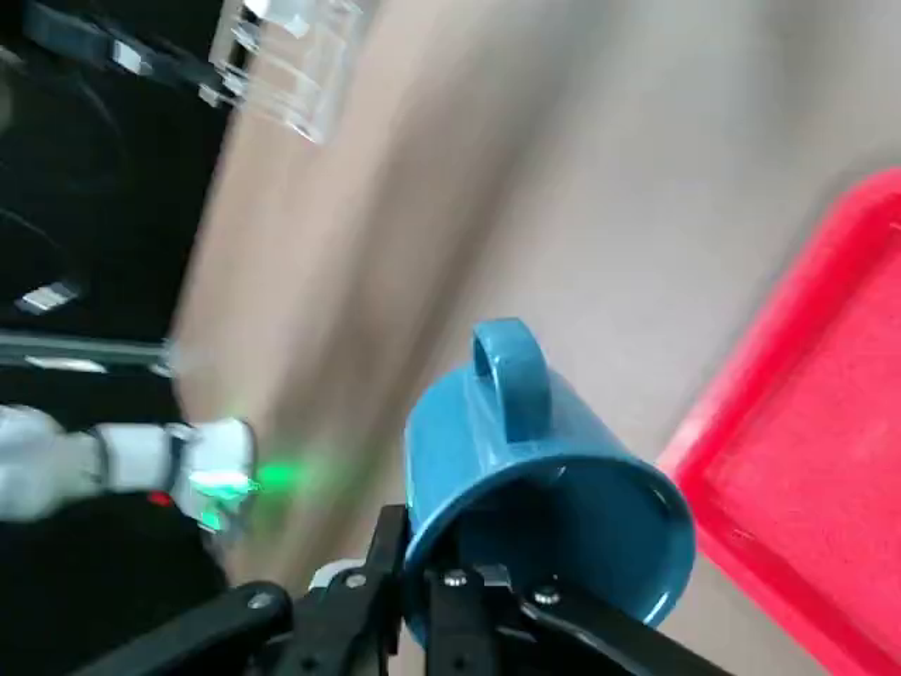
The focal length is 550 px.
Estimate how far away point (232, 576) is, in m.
1.036
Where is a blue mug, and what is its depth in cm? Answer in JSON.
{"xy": [517, 471], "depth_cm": 11.8}
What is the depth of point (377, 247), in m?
0.774
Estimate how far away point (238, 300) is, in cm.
118.6
